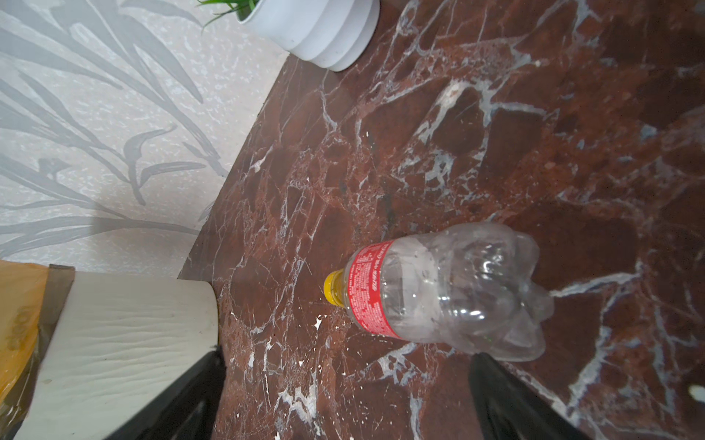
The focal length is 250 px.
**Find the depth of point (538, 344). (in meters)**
About 0.104 m

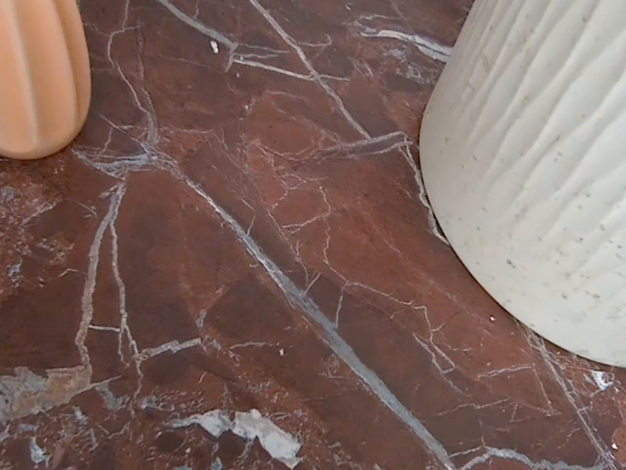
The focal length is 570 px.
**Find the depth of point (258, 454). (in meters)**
About 0.239 m

